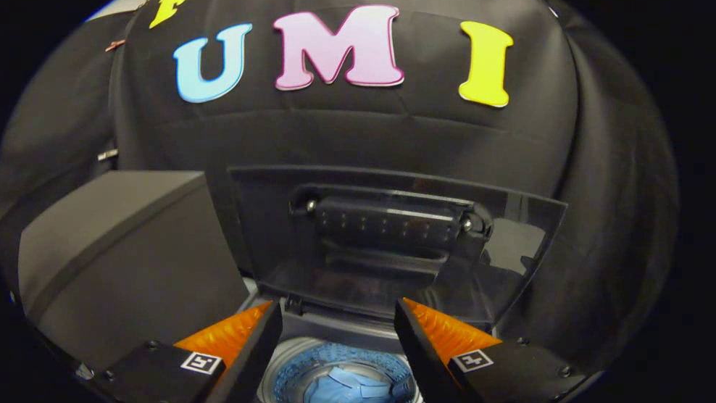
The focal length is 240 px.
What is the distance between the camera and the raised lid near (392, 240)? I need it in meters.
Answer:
0.213 meters
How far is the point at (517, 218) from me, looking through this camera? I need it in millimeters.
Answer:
189 millimeters
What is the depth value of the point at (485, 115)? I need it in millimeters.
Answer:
571 millimeters
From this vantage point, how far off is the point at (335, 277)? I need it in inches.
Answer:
10.8 inches
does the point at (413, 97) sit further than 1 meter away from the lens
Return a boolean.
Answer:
False
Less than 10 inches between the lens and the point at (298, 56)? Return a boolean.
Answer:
False
